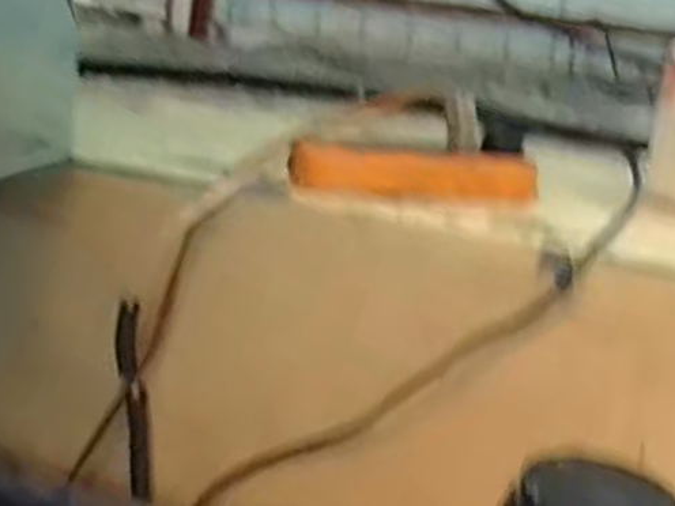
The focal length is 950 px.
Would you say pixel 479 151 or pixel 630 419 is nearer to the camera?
pixel 630 419

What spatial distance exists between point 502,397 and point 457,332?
0.182 ft

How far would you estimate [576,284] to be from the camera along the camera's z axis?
0.64 meters

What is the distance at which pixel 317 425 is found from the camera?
749 millimetres

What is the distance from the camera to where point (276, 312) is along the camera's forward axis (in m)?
0.73

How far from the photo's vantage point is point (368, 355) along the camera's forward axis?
2.394ft

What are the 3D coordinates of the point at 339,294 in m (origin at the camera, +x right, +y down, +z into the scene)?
(0.001, 0.031, 0.715)

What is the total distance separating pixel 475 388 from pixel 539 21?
1.29 meters

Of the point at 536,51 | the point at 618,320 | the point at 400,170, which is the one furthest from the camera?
the point at 536,51

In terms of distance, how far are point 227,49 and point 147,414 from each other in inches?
54.31

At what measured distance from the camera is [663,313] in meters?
0.63

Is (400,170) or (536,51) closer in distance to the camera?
(400,170)

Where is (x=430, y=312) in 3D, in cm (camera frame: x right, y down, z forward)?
(6.8, 4.3, 69.7)

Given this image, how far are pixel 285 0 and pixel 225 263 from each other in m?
1.42

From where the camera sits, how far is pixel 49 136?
697 mm

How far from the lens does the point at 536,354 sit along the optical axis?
0.66m

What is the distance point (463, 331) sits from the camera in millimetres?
681

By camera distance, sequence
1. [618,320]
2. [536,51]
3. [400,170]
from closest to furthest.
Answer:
[618,320], [400,170], [536,51]

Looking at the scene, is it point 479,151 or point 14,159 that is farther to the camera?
point 479,151

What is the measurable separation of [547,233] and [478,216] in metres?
0.05

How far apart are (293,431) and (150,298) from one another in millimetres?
155

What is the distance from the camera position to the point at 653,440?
66.2 cm

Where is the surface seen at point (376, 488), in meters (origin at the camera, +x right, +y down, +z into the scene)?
(0.030, 0.184, 0.741)
